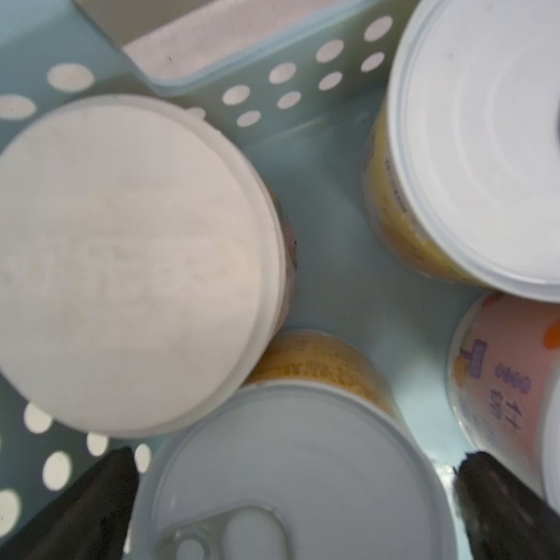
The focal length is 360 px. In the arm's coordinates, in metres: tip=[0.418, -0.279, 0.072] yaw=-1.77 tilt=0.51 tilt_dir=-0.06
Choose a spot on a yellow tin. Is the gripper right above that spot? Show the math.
Yellow tin: at (291, 506)
Spot straight below the gripper: (301, 471)
Gap right in the picture ≈ -0.002 m
Gap up in the picture ≈ -0.002 m
Picture right, in the arm's axes = (cos(yaw), sin(yaw)) = (cos(-1.77), sin(-1.77)) = (-0.198, -0.980)
Picture up, in the arm's axes = (-sin(yaw), cos(yaw)) = (0.980, -0.198)
Move = gap right · picture right + gap up · picture up = -0.002 · (-0.198, -0.980) + (-0.002) · (0.980, -0.198) = (-0.002, 0.002) m
New position = tip + move = (0.418, -0.279) + (-0.002, 0.002) = (0.416, -0.277) m
Length of the move = √((-0.002)² + 0.002²) = 0.003 m
Lined up (within 0.02 m)? 0.003 < 0.02, so yes
